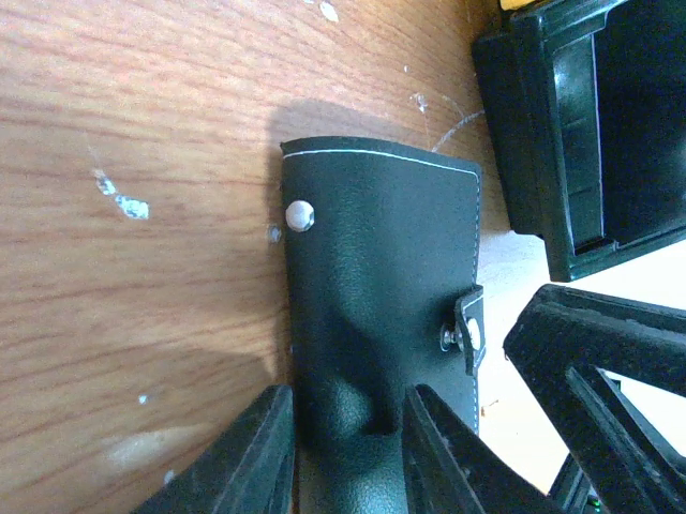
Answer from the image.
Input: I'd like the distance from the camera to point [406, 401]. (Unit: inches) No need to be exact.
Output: Around 3 inches.
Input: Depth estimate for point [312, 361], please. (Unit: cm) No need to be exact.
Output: Around 9 centimetres.
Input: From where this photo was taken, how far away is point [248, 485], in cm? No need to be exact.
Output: Around 6 centimetres.
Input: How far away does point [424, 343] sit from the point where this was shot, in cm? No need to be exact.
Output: Around 11 centimetres.
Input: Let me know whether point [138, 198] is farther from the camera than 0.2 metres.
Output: No.
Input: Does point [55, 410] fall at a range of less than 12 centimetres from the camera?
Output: Yes.
